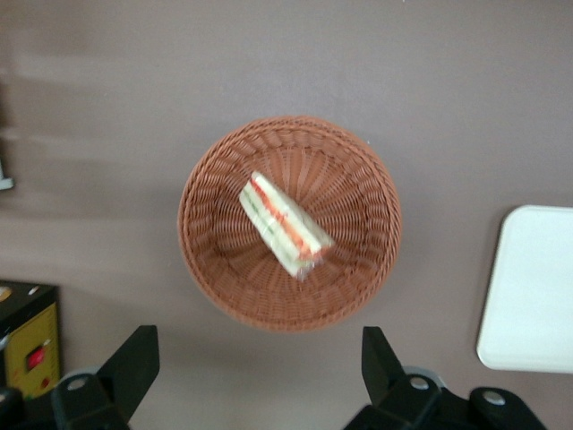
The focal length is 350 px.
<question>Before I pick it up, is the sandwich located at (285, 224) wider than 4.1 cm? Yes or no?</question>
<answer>yes</answer>
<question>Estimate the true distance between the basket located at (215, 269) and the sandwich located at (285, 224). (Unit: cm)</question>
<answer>That's roughly 14.8 cm.</answer>
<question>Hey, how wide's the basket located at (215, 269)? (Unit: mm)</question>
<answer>I'd estimate 290 mm.</answer>
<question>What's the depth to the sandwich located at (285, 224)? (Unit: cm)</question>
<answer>Its depth is about 40.9 cm.</answer>
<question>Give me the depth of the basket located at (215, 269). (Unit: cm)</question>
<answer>Somewhere near 49.6 cm.</answer>
